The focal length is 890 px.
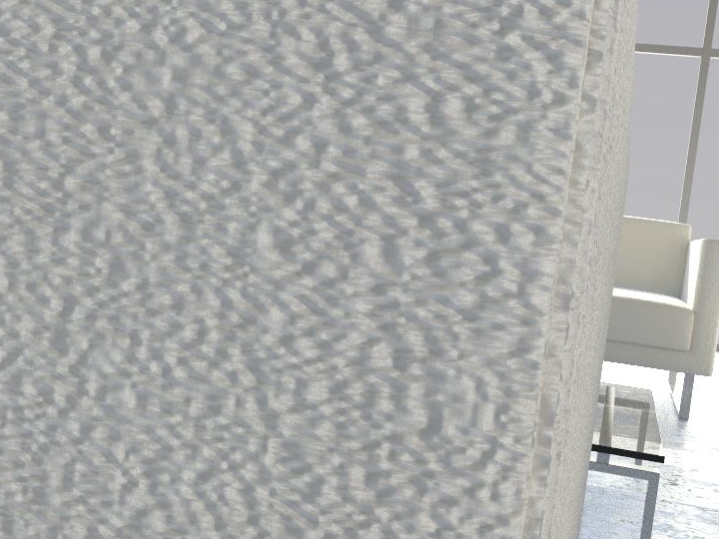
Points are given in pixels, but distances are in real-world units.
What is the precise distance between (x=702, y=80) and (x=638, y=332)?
9.47ft

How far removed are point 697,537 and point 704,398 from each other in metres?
1.81

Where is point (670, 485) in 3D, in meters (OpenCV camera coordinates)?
(0.71, 0.49, 1.96)

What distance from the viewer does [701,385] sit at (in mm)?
3630

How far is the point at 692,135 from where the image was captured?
5.14 meters

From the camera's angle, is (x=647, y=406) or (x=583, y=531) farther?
(x=647, y=406)

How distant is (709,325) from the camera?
109 inches

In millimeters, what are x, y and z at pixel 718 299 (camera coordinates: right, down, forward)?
(1141, 97, 2750)

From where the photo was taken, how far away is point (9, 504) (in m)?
0.18

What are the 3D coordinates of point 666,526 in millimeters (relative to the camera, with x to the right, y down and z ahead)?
(588, 492, 1657)

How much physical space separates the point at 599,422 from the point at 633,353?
1283 mm

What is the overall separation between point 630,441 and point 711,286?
4.75ft

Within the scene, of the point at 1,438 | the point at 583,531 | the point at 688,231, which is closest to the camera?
the point at 1,438

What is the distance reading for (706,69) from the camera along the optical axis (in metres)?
5.11

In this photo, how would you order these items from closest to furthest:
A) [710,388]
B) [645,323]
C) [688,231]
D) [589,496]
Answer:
[589,496], [645,323], [688,231], [710,388]

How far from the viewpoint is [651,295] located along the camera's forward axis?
2.92m

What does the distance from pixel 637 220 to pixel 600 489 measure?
1.75m

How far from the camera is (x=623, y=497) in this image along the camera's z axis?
5.99 ft

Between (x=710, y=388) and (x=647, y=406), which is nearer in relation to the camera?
(x=647, y=406)

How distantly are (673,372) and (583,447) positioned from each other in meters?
3.37

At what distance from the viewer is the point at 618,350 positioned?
284 centimetres

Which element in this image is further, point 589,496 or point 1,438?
point 589,496

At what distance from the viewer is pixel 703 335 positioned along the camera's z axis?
276cm
